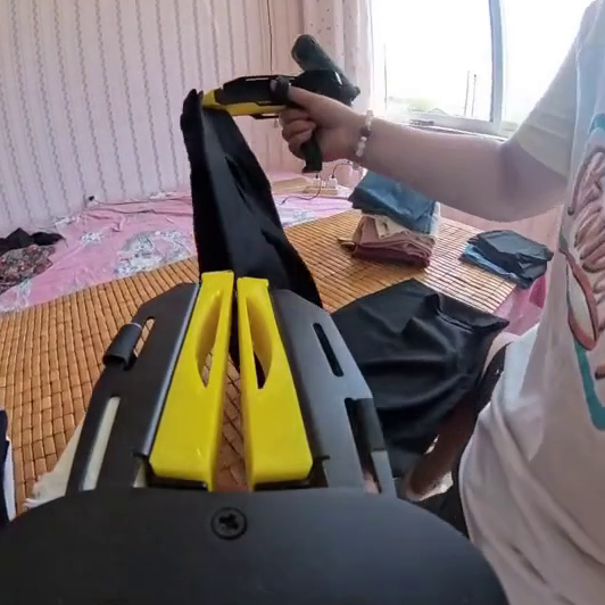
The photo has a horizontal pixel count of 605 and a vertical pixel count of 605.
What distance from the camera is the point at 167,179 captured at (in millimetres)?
1941

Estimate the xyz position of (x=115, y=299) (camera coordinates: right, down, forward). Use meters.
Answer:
(-0.541, -0.001, 0.826)

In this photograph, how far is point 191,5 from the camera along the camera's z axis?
4.690 feet

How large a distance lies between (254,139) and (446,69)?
57.66 inches

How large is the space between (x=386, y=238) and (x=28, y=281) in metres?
1.262

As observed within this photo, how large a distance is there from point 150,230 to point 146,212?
31.8 centimetres

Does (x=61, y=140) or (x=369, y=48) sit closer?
(x=61, y=140)

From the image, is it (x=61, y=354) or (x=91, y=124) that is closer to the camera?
(x=61, y=354)

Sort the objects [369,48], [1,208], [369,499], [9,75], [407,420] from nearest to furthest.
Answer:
1. [369,499]
2. [407,420]
3. [9,75]
4. [1,208]
5. [369,48]

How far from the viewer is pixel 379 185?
3.191 ft

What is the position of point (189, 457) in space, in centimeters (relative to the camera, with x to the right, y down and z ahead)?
(-2.3, 3.4, 6.2)

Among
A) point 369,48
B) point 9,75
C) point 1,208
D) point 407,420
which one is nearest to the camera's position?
point 407,420

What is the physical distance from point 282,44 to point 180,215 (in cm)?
168.3

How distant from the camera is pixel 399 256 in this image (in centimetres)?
99.2

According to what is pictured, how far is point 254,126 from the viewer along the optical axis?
84.09 inches

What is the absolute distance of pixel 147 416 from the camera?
0.066 meters

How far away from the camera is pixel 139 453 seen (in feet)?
0.195

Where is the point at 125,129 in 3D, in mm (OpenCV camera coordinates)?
(-1076, -1086, 1601)

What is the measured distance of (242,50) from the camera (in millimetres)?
1809

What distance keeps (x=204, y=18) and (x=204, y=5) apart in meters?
0.106

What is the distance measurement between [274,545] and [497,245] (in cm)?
123.9

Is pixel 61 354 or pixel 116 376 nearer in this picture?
pixel 116 376

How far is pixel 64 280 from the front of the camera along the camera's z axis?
0.904 metres
